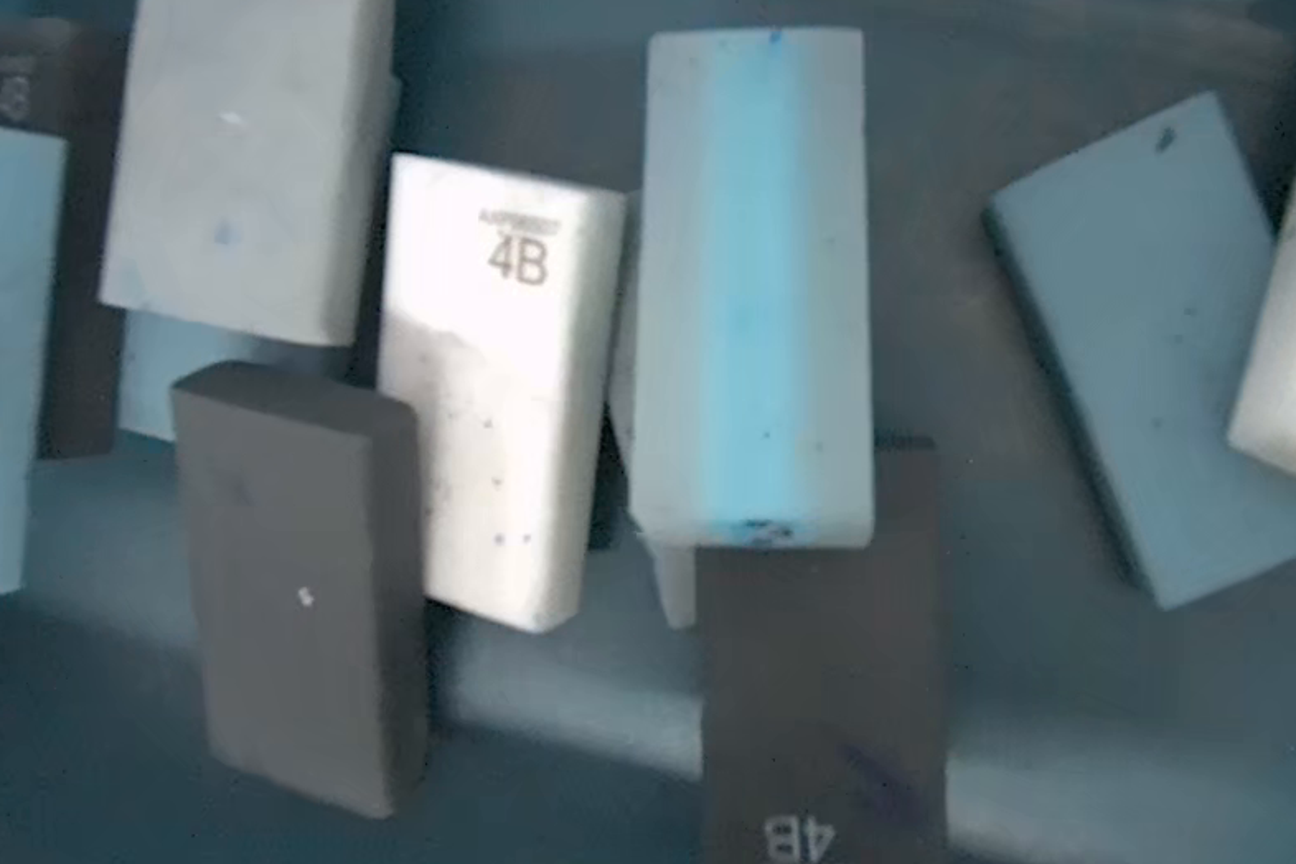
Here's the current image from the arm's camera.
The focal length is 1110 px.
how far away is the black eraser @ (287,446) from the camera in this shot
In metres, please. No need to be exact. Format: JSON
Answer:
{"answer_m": 0.11}
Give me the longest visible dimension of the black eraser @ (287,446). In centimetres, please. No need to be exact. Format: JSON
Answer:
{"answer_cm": 5}
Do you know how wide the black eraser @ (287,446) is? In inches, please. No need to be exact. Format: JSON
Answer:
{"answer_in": 1}
